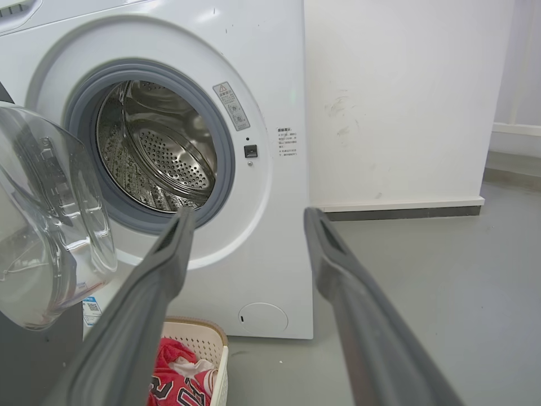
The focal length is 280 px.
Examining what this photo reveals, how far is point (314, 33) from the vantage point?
2.915ft

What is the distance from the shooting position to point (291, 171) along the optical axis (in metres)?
0.47

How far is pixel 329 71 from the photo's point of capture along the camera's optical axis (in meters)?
0.94

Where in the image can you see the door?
[20, 208]

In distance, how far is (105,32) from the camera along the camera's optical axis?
0.41 m

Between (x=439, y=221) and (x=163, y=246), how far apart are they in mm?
1237

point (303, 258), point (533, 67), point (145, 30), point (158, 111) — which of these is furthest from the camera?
point (533, 67)

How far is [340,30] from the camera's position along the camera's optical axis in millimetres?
881

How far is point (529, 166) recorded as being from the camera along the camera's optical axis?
4.452 ft

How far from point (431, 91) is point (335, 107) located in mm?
308

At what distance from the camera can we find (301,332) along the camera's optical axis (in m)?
0.65

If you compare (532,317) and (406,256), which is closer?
(532,317)

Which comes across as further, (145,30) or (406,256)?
(406,256)

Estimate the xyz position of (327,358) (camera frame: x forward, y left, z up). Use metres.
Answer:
(0.646, -0.128, -0.355)

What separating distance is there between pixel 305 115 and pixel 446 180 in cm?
87.8

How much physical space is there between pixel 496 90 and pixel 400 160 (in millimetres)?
349

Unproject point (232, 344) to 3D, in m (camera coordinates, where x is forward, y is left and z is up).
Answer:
(0.691, 0.097, -0.354)

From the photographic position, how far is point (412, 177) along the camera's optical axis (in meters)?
1.08
